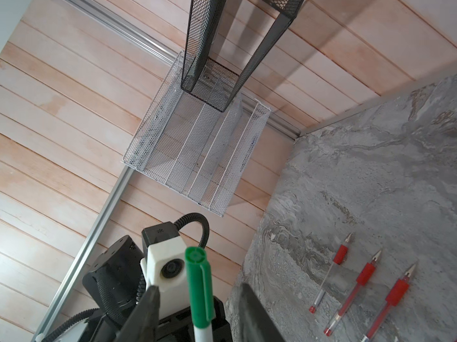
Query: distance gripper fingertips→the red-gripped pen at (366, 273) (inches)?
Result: approximately 12.4 inches
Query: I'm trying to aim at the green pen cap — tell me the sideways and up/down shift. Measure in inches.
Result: right 0.0 inches and down 0.5 inches
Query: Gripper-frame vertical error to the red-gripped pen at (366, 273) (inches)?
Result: down 6.3 inches
